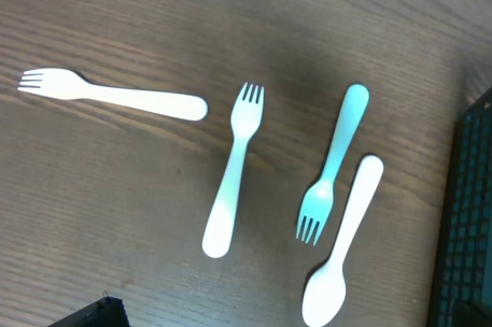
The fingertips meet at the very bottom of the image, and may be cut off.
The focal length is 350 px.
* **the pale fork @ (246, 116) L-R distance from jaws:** left: 0.035 meters
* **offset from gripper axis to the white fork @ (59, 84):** left: 0.195 meters, up: 0.026 meters
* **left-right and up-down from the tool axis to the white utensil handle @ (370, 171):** right: 0.078 meters, down: 0.050 meters
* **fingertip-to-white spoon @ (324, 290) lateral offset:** right: 0.033 meters
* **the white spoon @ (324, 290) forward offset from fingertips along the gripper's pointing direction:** 0.157 meters
